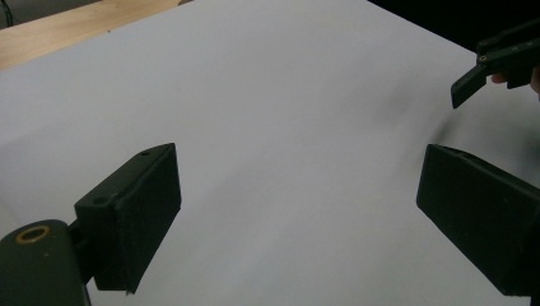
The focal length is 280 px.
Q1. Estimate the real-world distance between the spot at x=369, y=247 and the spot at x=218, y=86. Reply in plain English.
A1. The distance is about 8.8 inches.

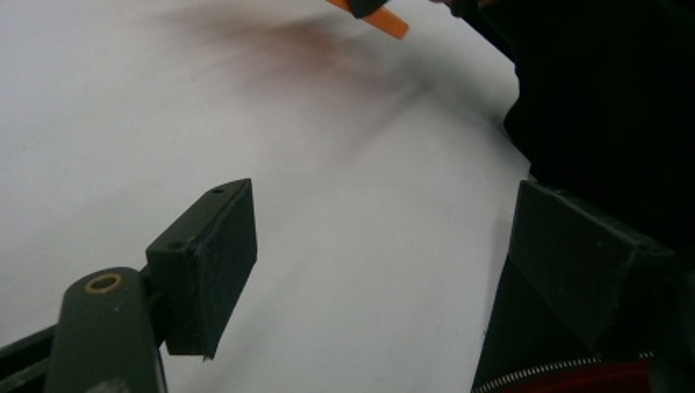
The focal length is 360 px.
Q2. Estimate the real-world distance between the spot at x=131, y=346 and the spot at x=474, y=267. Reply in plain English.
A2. The distance is about 9.5 inches.

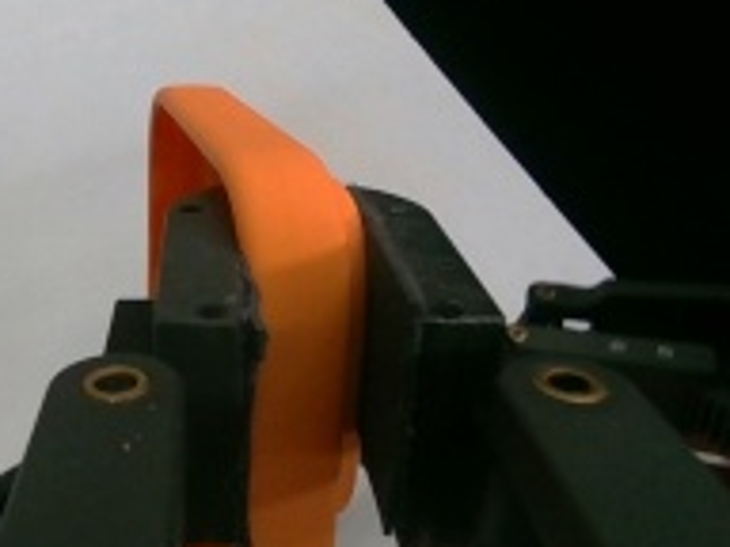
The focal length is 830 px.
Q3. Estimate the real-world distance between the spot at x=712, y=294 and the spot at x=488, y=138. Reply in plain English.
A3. The distance is about 11.6 inches.

